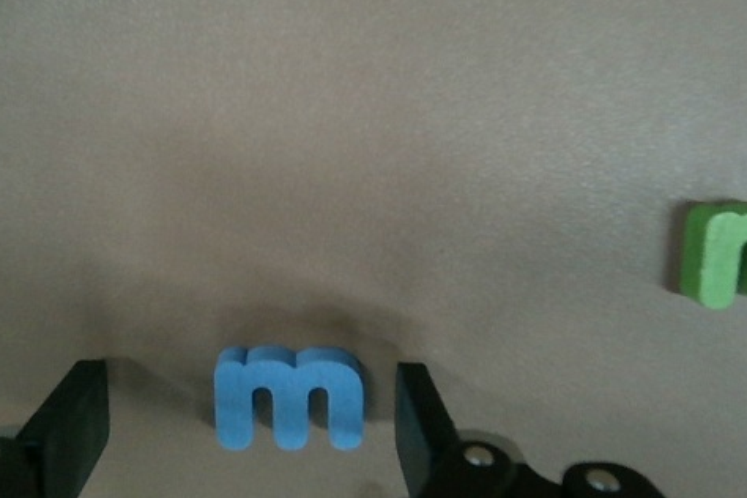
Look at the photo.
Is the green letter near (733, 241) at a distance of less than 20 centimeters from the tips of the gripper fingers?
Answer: Yes.
